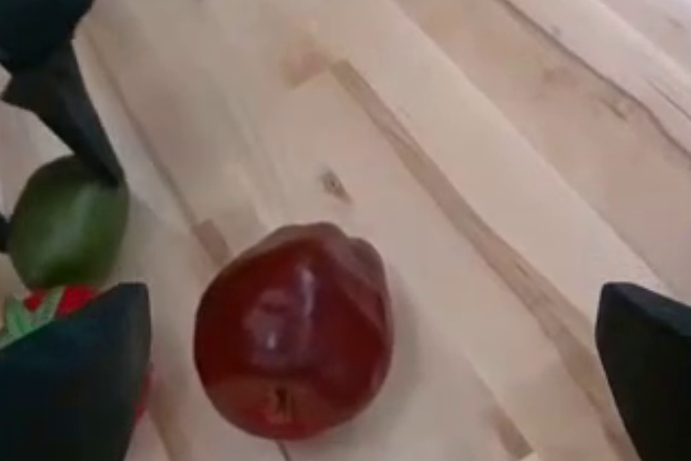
Question: If every pixel's x were replaced by width minus x, which side would the lime land on, right or left? Answer in JSON.
Answer: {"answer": "right"}

Question: If paint floods the photo upward from the bottom, does the dark maroon fruit at <291, 331> stay clear of it longer than the lime? Answer in JSON.
Answer: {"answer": "no"}

Question: Filling the blank in 'the dark maroon fruit at <291, 331> is to the ___ of the lime', which word makes it true, right or left? Answer in JSON.
Answer: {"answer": "right"}

